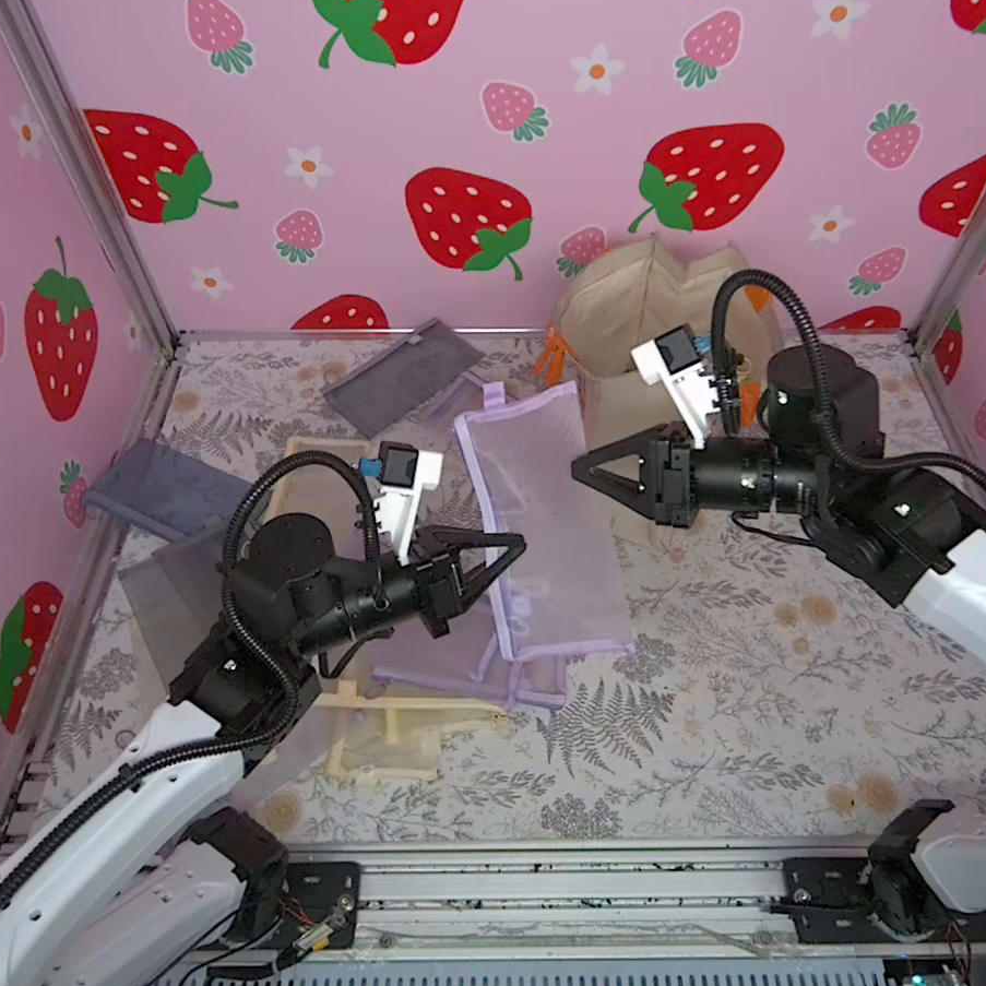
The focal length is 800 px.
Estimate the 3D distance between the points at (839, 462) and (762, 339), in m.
0.47
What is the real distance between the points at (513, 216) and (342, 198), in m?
0.24
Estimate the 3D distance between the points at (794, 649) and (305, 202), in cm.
84.7
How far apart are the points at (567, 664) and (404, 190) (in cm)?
65.1
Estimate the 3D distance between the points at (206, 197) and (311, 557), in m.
0.72
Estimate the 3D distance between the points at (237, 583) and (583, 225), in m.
0.77
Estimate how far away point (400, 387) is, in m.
1.18
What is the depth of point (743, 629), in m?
0.94
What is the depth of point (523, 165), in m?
1.05
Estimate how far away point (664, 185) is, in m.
1.08
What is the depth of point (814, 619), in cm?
94.4
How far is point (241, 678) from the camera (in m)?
0.56
